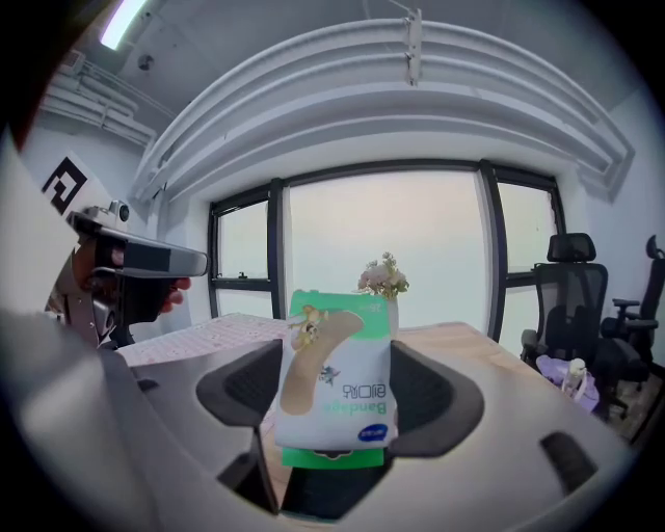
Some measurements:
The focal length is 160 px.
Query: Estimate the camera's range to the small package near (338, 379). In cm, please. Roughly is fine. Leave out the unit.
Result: 8
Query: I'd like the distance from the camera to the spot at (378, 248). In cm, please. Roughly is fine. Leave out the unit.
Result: 111
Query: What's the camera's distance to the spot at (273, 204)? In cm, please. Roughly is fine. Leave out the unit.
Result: 122
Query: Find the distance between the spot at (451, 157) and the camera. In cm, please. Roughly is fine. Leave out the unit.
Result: 86
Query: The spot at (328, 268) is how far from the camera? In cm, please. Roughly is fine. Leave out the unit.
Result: 122
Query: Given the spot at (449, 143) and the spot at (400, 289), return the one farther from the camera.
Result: spot at (449, 143)
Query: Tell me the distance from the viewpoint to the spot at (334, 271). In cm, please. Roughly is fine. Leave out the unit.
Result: 121
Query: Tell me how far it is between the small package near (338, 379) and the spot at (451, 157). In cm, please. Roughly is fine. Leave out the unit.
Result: 144
